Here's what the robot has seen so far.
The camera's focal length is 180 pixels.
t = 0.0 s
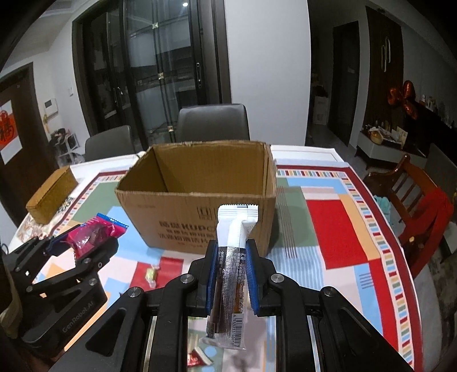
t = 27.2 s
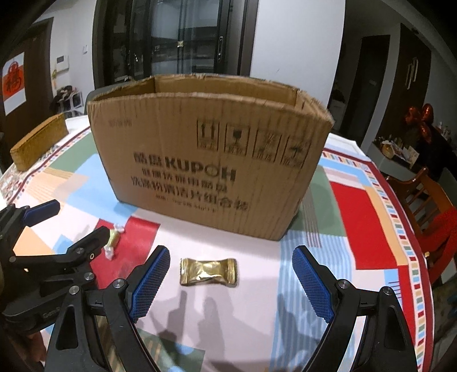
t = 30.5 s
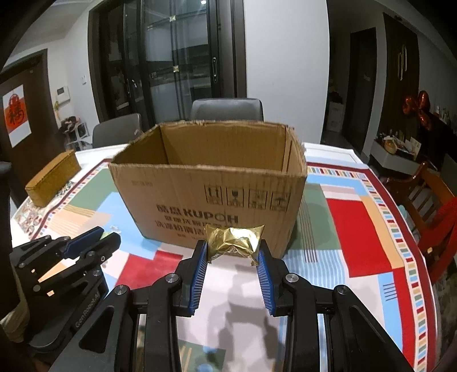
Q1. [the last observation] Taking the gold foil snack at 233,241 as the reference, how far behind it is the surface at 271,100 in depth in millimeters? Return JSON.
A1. {"value_mm": 996}

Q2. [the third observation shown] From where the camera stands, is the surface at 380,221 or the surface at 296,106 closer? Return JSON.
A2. {"value": "surface at 380,221"}

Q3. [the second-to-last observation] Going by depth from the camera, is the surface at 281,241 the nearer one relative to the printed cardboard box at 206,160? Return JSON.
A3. {"value": false}

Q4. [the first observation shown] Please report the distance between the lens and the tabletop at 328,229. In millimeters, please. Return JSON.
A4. {"value_mm": 328}

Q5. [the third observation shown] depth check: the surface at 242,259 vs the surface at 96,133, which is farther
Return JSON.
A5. {"value": "surface at 96,133"}

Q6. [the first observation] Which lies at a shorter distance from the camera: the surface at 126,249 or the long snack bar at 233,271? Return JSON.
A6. {"value": "long snack bar at 233,271"}

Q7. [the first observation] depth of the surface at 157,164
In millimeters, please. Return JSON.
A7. {"value_mm": 351}

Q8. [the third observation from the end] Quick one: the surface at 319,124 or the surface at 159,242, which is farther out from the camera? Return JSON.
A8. {"value": "surface at 319,124"}

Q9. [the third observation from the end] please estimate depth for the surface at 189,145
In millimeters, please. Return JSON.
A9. {"value_mm": 319}

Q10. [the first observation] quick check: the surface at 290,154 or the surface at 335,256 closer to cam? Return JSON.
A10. {"value": "surface at 335,256"}

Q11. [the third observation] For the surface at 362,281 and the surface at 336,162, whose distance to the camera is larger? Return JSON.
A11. {"value": "surface at 336,162"}

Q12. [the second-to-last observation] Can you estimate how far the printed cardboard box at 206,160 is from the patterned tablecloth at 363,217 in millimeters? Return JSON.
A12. {"value_mm": 275}

